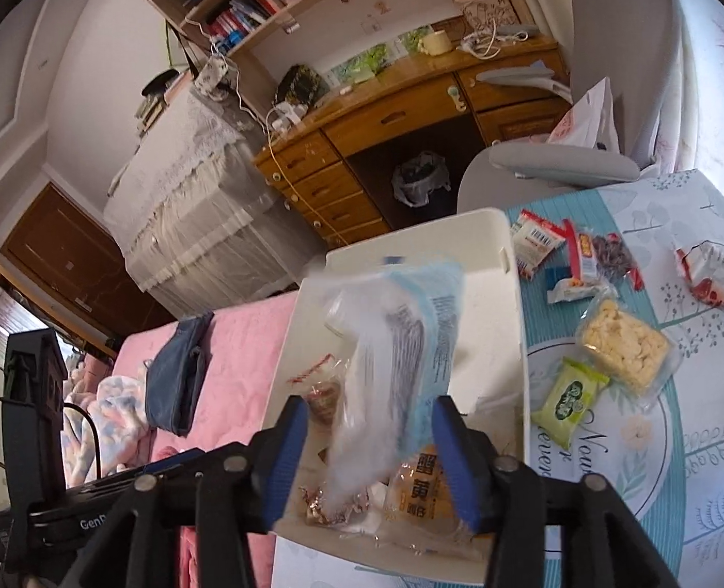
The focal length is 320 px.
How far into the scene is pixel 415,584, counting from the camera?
19.3 cm.

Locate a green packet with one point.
570,396

